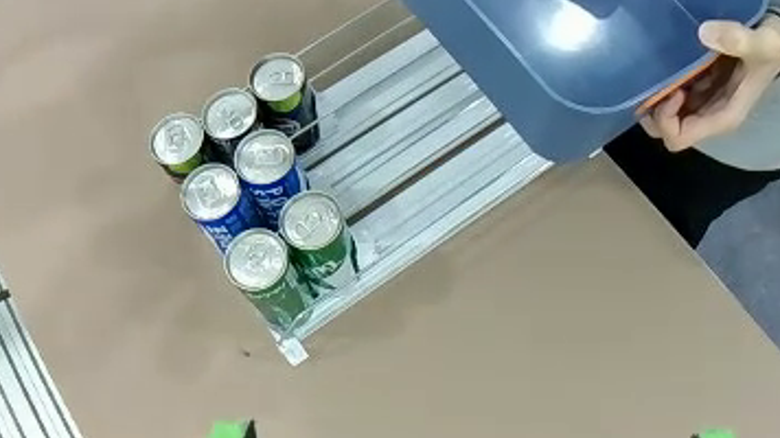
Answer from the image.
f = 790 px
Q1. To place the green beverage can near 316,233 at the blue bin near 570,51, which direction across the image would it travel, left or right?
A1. right

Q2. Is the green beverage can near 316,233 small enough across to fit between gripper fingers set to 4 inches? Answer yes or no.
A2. yes

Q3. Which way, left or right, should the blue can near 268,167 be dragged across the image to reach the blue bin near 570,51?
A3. right

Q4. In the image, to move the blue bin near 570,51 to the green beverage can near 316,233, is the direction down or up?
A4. down

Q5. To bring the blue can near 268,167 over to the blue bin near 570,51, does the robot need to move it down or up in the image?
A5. up

